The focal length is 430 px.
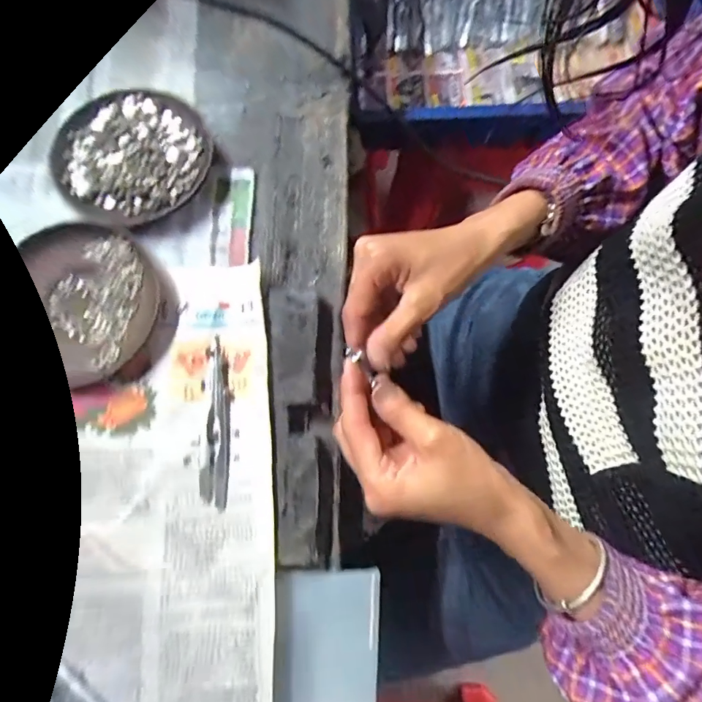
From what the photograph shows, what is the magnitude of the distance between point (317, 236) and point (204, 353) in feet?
0.400

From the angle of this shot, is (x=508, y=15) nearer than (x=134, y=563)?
No

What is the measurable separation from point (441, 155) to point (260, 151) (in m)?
0.268

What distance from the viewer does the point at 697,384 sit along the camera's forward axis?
22.7 cm

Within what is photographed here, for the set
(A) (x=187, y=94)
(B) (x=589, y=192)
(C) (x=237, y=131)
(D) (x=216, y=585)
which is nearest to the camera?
(D) (x=216, y=585)

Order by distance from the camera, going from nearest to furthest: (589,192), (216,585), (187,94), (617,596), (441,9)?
(617,596), (216,585), (589,192), (187,94), (441,9)

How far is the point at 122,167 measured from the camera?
1.024 feet

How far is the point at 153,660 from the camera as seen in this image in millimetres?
261

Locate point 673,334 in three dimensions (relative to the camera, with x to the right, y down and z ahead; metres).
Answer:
(0.183, -0.009, 0.242)

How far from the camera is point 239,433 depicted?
292 mm

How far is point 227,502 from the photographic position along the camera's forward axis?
0.284 meters

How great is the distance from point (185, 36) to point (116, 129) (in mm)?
109

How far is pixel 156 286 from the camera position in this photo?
0.306 m

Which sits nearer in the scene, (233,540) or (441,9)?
(233,540)

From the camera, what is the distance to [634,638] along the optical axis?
8.91 inches

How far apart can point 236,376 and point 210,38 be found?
0.284 meters

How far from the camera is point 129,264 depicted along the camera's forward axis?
0.988ft

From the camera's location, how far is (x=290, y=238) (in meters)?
0.329

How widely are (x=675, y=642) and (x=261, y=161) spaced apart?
1.314 feet

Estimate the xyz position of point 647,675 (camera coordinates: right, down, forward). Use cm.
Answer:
(15.3, 16.7, 22.0)

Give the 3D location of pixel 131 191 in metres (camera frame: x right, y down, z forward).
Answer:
(-0.158, -0.115, 0.308)

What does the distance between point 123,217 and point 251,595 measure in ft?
0.895

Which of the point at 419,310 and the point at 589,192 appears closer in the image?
the point at 419,310
